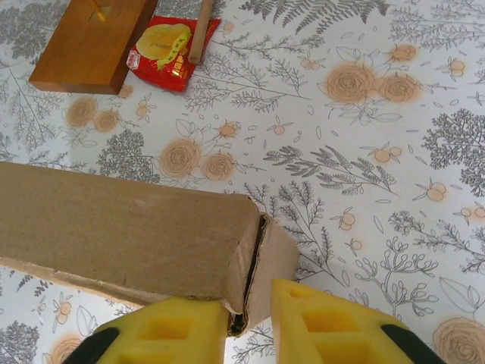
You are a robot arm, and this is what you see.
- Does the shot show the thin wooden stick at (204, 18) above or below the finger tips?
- Above.
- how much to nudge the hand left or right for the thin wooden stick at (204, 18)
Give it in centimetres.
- Left by 4.2 cm.
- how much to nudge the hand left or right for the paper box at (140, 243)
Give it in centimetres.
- Left by 3.4 cm.
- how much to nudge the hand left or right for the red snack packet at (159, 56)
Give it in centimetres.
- Left by 8.8 cm.
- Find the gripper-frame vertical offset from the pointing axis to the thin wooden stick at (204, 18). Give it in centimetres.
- Up by 9.7 cm.
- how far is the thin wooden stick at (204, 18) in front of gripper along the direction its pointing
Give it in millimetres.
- 294 mm.
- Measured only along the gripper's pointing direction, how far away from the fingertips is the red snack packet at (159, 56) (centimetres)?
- 26.6 cm.
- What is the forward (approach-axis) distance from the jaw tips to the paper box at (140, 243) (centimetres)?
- 0.6 cm.
